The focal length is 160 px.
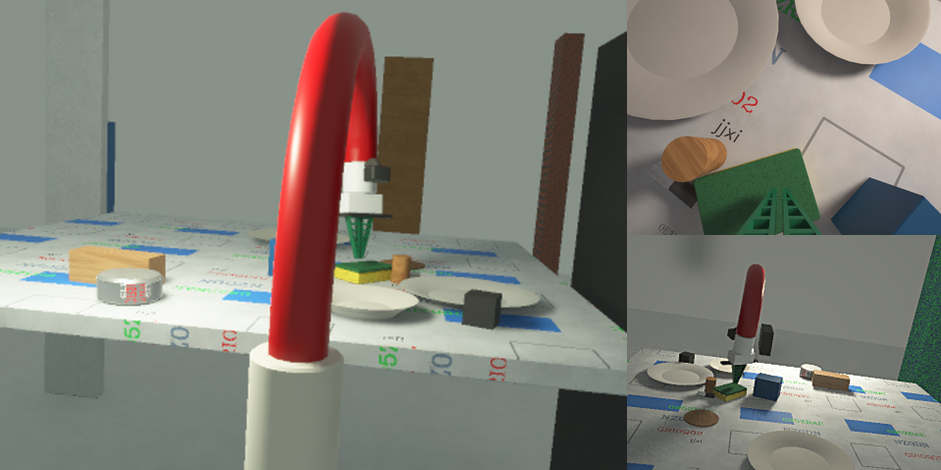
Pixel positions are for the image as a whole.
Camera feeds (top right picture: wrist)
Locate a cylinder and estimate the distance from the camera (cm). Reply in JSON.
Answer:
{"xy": [692, 157], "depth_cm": 11.4}

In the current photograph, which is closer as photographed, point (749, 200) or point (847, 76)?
point (749, 200)

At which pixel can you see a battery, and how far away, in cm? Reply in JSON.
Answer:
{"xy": [675, 187], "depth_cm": 13.9}

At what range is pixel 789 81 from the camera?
17.5 cm

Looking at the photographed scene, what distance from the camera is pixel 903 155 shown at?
167 mm

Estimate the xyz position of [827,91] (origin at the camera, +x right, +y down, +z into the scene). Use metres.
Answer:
(0.047, -0.028, 0.175)

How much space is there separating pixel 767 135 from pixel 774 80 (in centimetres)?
5.9

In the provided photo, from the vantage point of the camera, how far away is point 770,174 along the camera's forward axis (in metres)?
0.134

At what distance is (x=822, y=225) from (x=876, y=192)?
2.32 inches

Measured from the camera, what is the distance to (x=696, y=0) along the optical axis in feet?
0.596

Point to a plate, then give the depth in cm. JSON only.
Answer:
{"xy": [695, 53], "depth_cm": 17.1}

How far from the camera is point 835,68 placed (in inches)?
7.08

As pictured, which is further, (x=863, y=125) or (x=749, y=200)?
(x=863, y=125)

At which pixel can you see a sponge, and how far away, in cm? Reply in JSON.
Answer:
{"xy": [748, 188], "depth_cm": 13.2}

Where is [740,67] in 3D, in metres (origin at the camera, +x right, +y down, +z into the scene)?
(-0.044, -0.050, 0.163)

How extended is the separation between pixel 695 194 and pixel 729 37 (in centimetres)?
15.7

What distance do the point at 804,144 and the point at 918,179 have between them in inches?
4.70

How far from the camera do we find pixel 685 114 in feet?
0.485

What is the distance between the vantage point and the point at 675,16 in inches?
6.98

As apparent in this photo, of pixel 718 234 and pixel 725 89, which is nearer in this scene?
pixel 718 234

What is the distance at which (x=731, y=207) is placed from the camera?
5.08 inches
